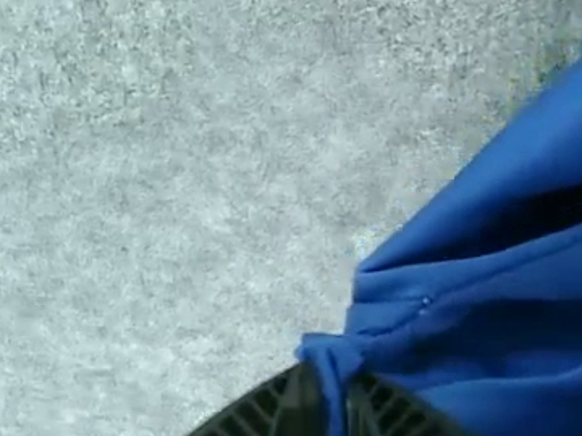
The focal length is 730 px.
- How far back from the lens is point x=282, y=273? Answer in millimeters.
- It's 235 millimeters away.
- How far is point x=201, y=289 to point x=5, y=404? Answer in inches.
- Best guess: 3.8 inches.
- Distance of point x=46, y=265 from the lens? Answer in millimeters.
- Looks like 272 millimeters.
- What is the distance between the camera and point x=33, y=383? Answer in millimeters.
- 279 millimeters, roughly.
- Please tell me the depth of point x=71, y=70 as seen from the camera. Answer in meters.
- Estimated at 0.260 meters.
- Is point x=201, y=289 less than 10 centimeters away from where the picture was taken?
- No
